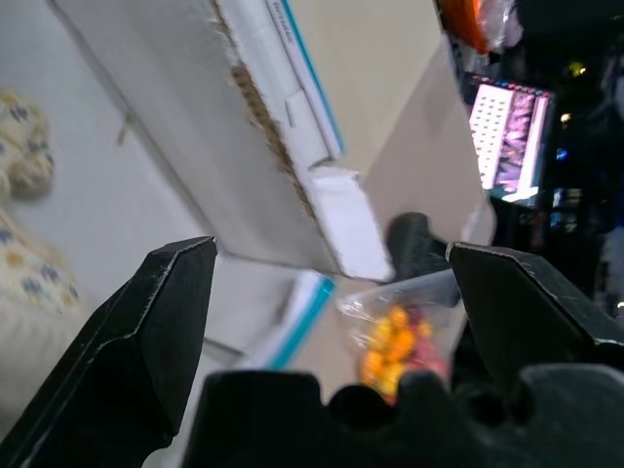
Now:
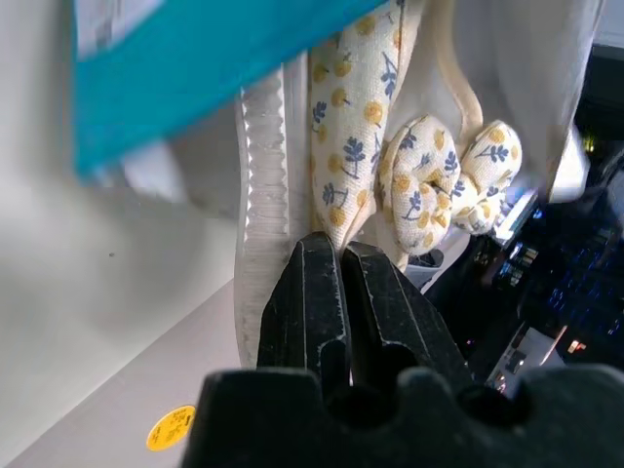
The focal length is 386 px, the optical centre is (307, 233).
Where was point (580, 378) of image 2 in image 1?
on the gripper
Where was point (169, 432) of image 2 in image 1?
out of view
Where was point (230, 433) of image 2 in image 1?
on the gripper
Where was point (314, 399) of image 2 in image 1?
on the gripper
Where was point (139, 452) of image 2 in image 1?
out of view
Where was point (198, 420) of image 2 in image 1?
on the gripper
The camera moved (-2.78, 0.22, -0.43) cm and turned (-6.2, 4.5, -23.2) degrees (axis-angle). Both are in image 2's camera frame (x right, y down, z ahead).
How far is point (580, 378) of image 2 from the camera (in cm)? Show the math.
In image 1: it moves with the camera, so can't triangulate
Estimated depth: about 6.0 cm
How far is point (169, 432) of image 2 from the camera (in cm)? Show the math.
In image 1: out of view, so can't triangulate
Estimated depth: about 29.5 cm
